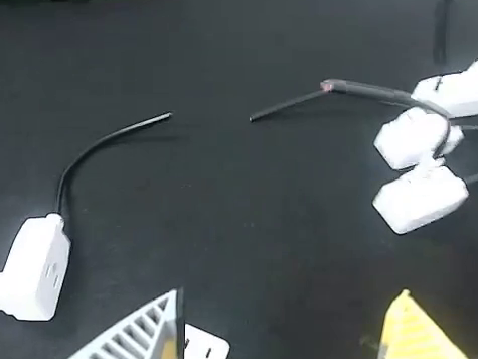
* **width of the white two-prong plug @ (429,192) in scene:** 5.2 cm
* **nearer to lens (the angled plug @ (26,291) / the white two-prong plug @ (429,192)):** The angled plug
* **the angled plug @ (26,291) to the white two-prong plug @ (429,192) dist:** 23.9 cm
